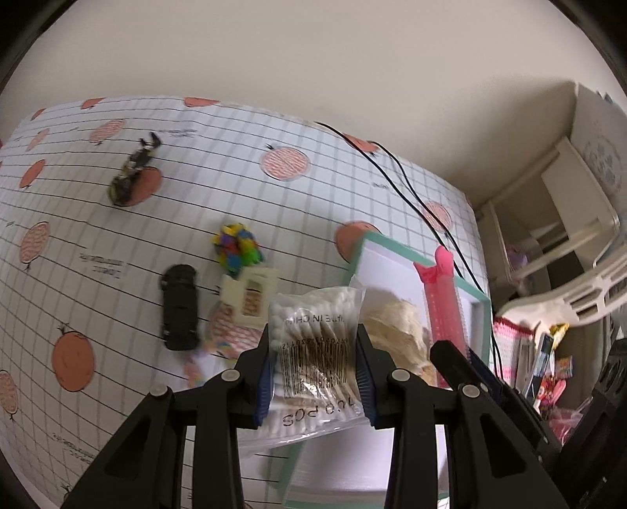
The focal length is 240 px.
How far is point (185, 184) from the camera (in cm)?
24.8
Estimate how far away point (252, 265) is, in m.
0.21
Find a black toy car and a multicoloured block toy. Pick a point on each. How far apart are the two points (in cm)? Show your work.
Black toy car: pixel (179, 329), depth ≈ 17.0 cm
Multicoloured block toy: pixel (238, 251), depth ≈ 20.6 cm
Gap in the image plane ≈ 7.7 cm
Depth gap = 20.6 - 17.0 = 3.6 cm
Straight-line distance = √(gap in the image plane² + depth gap²) = √(7.7² + 3.6²) = 8.5 cm
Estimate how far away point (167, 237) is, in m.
0.22
